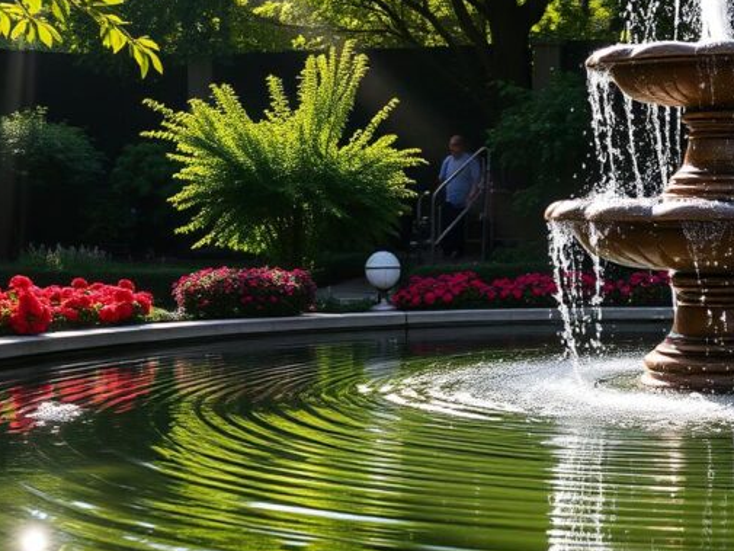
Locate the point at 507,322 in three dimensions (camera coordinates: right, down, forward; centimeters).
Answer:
(145, 48, 1394)

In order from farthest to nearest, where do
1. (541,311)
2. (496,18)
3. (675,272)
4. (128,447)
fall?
(496,18) → (541,311) → (675,272) → (128,447)

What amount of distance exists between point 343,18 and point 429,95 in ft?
10.6

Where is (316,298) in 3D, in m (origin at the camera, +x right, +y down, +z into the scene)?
(-0.51, 0.23, 13.85)

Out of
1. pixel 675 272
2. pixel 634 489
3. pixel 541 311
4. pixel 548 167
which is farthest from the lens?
pixel 548 167

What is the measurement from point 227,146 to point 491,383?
6.66 metres

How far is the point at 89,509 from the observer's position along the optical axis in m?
5.30

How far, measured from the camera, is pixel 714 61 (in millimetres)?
8260

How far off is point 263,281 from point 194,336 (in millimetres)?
1268

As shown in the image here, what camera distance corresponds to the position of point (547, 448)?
21.2 feet

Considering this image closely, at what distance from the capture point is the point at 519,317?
13998 mm

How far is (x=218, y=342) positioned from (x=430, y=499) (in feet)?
22.7

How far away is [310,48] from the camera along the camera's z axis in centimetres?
2559

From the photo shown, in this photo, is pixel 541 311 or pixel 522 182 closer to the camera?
pixel 541 311

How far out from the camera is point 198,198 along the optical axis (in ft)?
50.2

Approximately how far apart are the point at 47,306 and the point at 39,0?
5292 mm

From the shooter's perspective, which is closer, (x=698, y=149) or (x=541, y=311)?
(x=698, y=149)

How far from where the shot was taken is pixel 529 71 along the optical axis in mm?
20820

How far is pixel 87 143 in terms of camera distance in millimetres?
21275

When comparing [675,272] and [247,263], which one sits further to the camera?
[247,263]

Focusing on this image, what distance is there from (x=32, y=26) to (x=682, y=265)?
4.28m

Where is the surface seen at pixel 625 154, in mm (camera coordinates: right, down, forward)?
(3430, -1603, 17880)

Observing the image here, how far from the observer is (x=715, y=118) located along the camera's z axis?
8.82 meters
